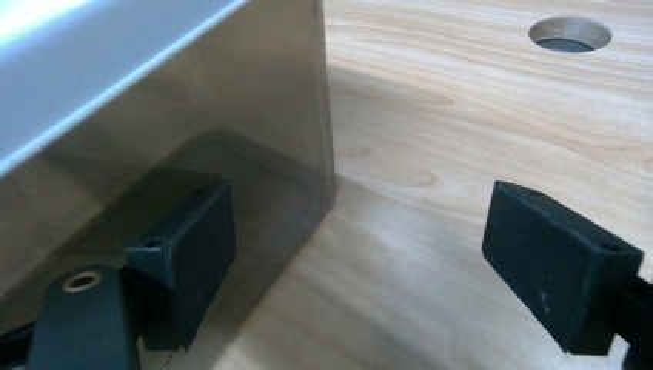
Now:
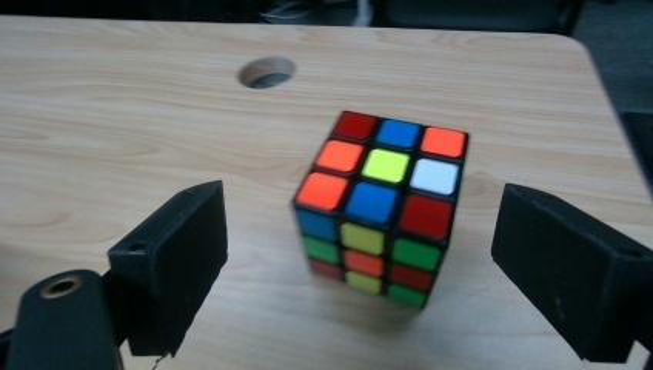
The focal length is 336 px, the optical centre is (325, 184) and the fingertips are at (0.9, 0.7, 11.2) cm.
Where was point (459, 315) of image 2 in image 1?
out of view
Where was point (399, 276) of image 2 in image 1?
out of view
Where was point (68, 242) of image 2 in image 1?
[380, 179]
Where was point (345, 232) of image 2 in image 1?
out of view
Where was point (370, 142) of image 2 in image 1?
out of view
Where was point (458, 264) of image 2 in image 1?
out of view
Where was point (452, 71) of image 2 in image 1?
out of view
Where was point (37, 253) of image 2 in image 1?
[352, 182]
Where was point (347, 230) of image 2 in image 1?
out of view
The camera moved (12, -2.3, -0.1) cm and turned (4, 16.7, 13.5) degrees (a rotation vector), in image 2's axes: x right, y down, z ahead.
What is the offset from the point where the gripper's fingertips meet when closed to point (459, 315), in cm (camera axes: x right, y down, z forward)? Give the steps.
Same point in image 1: out of view, so can't triangulate
Depth by eye ≈ 14.3 cm
Right of the camera = (x - centre x) × depth / focal length = (459 - 325) × 14.3 / 336 = 5.7 cm
Down from the camera = (y - centre y) × depth / focal length = (315 - 184) × 14.3 / 336 = 5.6 cm
Offset = (right, down, depth) - fingertips = (5.7, 5.6, 14.3) - (0.9, 0.7, 11.2) = (4.8, 4.9, 3.1) cm
If I closed now, would that point be between the fingertips? no
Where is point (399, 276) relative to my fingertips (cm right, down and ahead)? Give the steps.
Same point in image 1: out of view, so can't triangulate
Depth by eye ≈ 13.0 cm
Right of the camera = (x - centre x) × depth / focal length = (399 - 325) × 13.0 / 336 = 2.9 cm
Down from the camera = (y - centre y) × depth / focal length = (276 - 184) × 13.0 / 336 = 3.6 cm
Offset = (right, down, depth) - fingertips = (2.9, 3.6, 13.0) - (0.9, 0.7, 11.2) = (2.0, 2.9, 1.8) cm
If I closed now, would that point be between the fingertips? no
